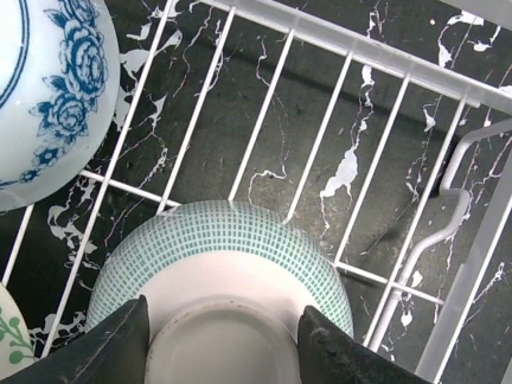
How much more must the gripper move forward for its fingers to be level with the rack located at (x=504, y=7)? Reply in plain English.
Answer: Depth-wise, along the approach, the rack located at (x=504, y=7) lies in front of the fingers by 61 millimeters.
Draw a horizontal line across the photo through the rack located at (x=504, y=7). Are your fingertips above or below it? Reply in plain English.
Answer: The fingertips appear below the rack located at (x=504, y=7) in the photo.
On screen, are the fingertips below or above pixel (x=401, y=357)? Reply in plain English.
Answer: The fingertips appear above pixel (x=401, y=357) in the image.
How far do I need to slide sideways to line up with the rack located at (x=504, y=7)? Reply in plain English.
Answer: The side-to-side move that centers the gripper on the rack located at (x=504, y=7) is 82 millimeters to the right.
